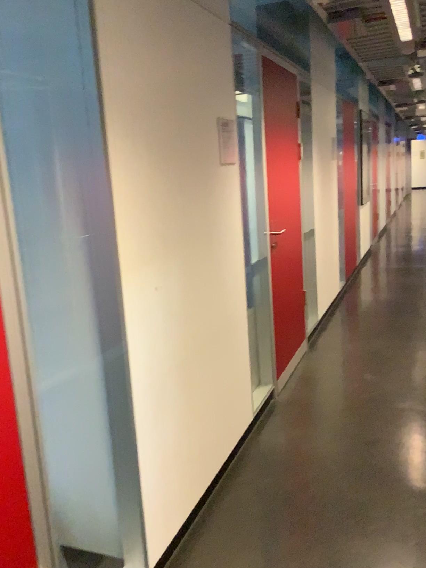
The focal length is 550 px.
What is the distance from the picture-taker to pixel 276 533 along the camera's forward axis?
7.41 ft

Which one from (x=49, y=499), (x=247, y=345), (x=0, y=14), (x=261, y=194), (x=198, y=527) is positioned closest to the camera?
(x=0, y=14)

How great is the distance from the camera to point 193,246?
233cm

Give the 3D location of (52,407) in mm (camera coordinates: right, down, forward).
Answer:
(-594, 458, 2045)

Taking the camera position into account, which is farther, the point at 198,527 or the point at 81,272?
the point at 198,527

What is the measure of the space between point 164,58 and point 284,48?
209cm

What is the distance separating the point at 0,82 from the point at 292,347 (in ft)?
9.08

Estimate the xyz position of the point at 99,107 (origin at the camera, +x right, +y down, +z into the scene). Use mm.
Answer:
(-342, -529, 1643)

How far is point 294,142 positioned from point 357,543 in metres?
2.76

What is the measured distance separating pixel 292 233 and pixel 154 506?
2.40 metres

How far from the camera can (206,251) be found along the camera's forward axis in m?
2.47

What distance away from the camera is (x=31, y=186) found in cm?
187

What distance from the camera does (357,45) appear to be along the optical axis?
14.1 ft

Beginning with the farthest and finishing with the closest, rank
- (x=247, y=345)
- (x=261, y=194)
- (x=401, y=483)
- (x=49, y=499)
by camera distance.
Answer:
(x=261, y=194) > (x=247, y=345) > (x=401, y=483) > (x=49, y=499)

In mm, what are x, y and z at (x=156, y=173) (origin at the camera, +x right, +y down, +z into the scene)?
(-206, -405, 2006)

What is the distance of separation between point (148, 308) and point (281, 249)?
1.95m

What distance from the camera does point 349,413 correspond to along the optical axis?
10.8ft

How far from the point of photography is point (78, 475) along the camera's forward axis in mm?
2056

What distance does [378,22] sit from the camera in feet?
11.4

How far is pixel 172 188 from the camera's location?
83.9 inches

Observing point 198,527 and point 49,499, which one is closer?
point 49,499

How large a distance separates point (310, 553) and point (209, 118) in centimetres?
185

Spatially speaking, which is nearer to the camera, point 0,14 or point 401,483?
point 0,14
